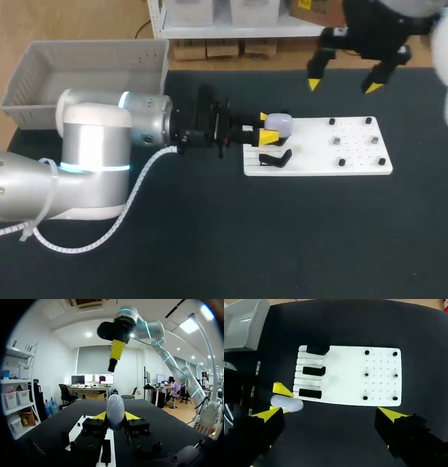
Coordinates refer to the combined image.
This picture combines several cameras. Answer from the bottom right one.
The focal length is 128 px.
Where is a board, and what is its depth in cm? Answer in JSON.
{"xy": [377, 376], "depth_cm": 31.9}
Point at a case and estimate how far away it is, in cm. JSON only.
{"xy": [287, 400], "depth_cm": 18.9}
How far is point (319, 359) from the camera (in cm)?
35.6
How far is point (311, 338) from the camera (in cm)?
38.6
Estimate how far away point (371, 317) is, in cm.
36.9
